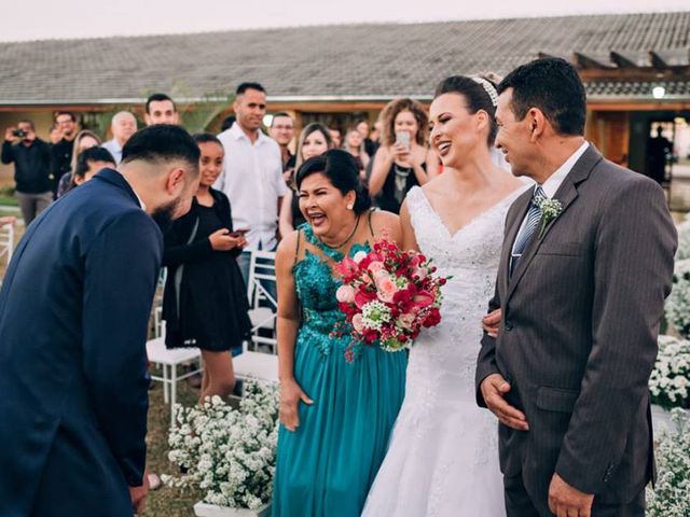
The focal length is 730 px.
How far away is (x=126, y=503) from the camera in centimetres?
265

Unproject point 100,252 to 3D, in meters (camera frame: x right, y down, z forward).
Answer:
(-0.81, -0.02, 2.42)

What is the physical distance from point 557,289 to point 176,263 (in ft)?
11.5

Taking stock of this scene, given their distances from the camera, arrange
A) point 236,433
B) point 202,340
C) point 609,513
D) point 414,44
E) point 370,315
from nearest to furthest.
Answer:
point 609,513 → point 370,315 → point 236,433 → point 202,340 → point 414,44

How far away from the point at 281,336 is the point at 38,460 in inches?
62.7

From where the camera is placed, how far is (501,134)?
2.62m

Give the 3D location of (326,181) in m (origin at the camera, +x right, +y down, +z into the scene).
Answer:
(-0.10, -0.39, 3.71)

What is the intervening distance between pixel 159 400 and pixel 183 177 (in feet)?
15.0

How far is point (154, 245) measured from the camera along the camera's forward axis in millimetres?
2543

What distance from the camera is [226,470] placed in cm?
418

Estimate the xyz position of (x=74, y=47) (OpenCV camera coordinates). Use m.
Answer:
(-12.80, -9.99, 34.75)

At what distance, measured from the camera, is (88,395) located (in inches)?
100

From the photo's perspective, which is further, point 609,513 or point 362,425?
point 362,425

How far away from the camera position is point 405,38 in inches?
1112

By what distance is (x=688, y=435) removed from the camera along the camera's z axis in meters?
4.26

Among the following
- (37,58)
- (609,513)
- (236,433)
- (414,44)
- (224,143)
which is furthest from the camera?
(37,58)

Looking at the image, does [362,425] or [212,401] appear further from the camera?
[212,401]

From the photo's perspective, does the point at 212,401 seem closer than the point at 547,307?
No

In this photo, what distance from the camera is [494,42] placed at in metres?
25.6

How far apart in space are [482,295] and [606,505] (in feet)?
4.68

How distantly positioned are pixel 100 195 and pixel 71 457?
2.96ft

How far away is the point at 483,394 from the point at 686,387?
3.21 meters

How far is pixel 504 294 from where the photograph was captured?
8.82ft
